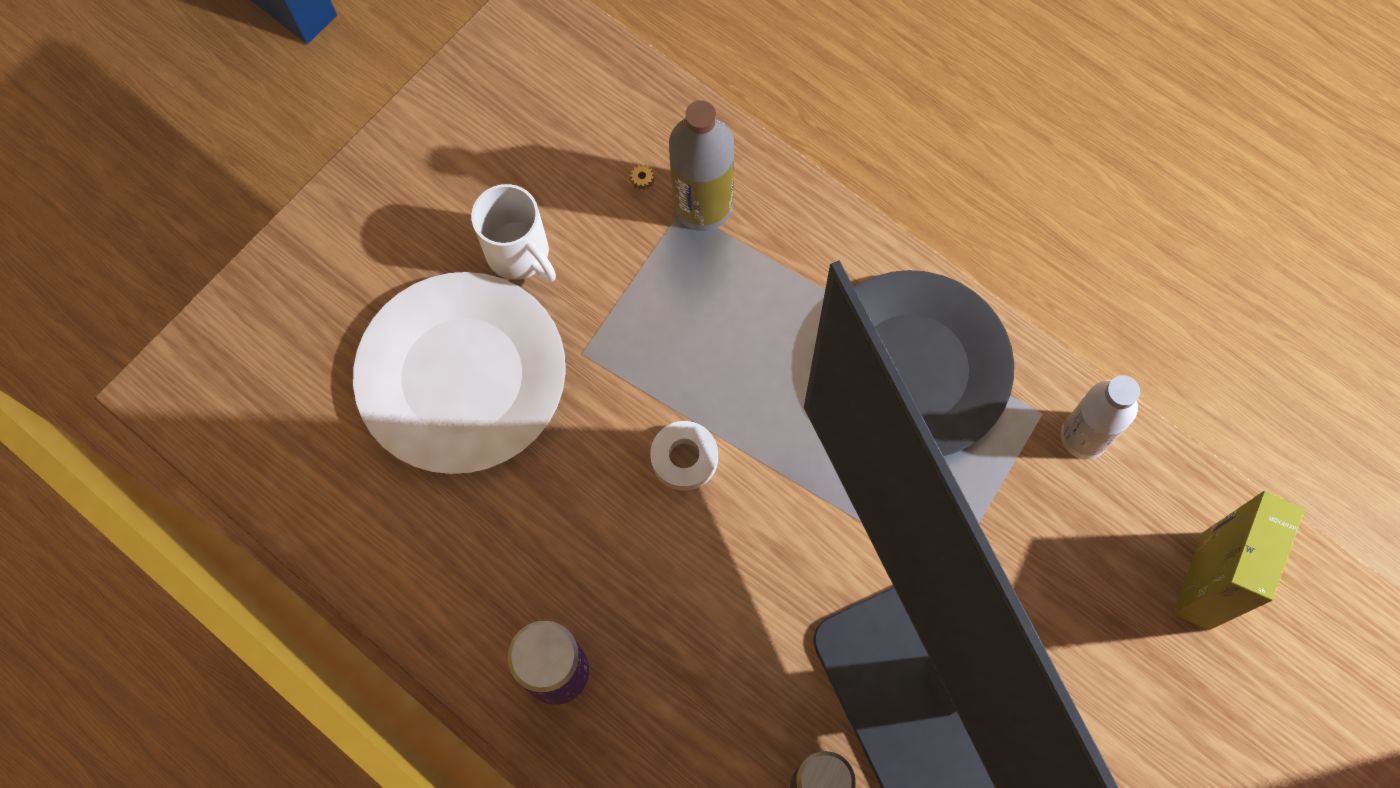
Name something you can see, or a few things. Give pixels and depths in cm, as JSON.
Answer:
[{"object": "box", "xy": [1239, 561], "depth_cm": 130.8}]

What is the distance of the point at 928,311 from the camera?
1.568m

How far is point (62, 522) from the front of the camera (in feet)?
7.219

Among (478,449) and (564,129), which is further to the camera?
(564,129)

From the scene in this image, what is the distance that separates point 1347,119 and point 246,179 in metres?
1.800

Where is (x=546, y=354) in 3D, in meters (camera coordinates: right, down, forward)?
(-0.164, -0.042, 1.552)

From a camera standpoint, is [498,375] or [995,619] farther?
[498,375]

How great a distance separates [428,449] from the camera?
1.523m

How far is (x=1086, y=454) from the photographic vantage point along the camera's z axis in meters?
1.506

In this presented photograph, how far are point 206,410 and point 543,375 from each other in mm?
362

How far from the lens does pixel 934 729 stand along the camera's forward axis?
143.1cm

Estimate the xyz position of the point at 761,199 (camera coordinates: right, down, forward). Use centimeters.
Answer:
(6.8, -21.6, 161.9)

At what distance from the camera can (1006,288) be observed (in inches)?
90.36

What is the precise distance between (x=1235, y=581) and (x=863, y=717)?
1.235ft

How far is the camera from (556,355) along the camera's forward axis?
154.8 centimetres

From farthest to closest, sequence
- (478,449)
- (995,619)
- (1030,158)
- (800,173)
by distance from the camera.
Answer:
(1030,158), (800,173), (478,449), (995,619)

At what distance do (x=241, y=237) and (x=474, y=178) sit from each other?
858 millimetres

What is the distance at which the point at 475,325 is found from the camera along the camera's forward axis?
1.574m
